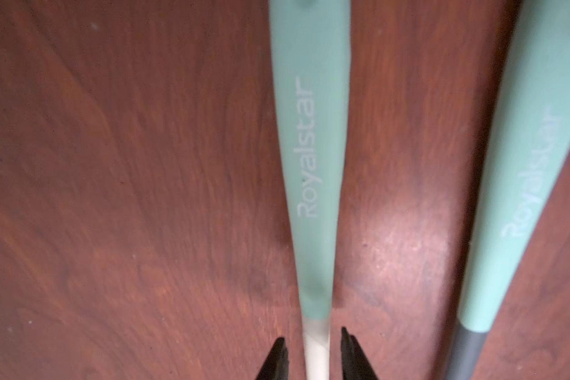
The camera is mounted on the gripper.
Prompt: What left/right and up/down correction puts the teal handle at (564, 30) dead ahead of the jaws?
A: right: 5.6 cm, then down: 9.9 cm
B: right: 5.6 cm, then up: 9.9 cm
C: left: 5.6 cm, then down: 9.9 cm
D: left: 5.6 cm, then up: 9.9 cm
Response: B: right: 5.6 cm, then up: 9.9 cm

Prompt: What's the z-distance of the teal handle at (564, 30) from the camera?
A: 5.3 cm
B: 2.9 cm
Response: A: 5.3 cm

